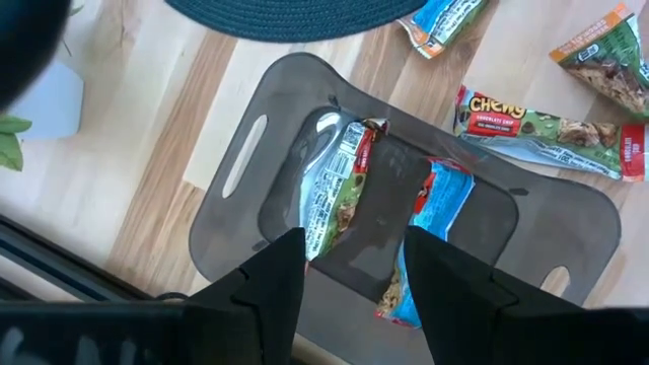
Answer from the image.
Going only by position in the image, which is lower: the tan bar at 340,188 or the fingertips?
The fingertips are lower in the image.

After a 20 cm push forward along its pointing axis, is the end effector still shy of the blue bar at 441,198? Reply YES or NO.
NO

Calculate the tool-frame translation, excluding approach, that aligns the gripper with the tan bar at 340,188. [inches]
The sideways and vertical offset from the gripper's axis to the tan bar at 340,188 is 0.1 in to the left and 0.8 in down.

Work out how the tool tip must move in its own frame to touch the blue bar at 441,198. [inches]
Using the gripper's own axes, the move from the fingertips to the blue bar at 441,198 is 2.5 in to the right, 1.0 in down and 4.0 in forward.

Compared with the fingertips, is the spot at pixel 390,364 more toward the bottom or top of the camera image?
The spot at pixel 390,364 is nearer the bottom of the camera image than the fingertips.

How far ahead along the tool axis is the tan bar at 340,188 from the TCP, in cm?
Moving straight along its axis, the tool tip reaches the level of the tan bar at 340,188 after 10.9 cm.

